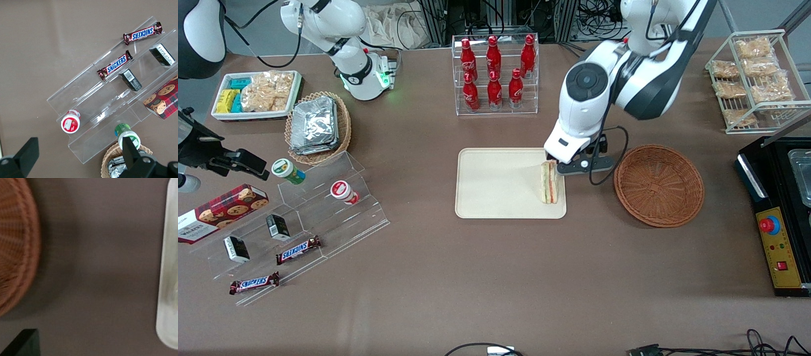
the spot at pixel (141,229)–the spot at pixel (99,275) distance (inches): 3.7
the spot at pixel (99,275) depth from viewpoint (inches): 18.3
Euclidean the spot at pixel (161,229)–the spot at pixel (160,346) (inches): 7.0
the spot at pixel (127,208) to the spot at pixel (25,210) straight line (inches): 5.2
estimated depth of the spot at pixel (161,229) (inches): 16.3
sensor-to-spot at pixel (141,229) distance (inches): 16.6
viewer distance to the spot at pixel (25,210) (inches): 16.2
